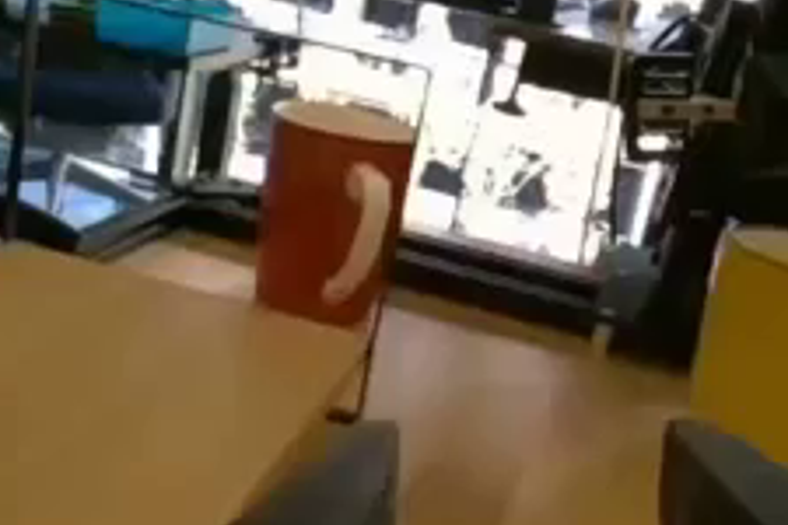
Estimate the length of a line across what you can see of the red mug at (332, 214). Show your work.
Actual size ~ 8.4 cm
Edges: (264, 202), (399, 226)
Apparent size = sqrt((399 - 264)**2 + (226 - 202)**2) = 137 px
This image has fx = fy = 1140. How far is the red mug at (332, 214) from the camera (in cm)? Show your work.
Depth = focal length * actual size / apparent size = 1140 * 8.4 / 137 = 69.9 cm
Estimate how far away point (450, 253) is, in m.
0.84
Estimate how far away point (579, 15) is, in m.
1.34
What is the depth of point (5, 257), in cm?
57.3
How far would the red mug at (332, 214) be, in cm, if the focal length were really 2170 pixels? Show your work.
Depth = focal length * actual size / apparent size = 2170 * 8.4 / 137 = 133.1 cm
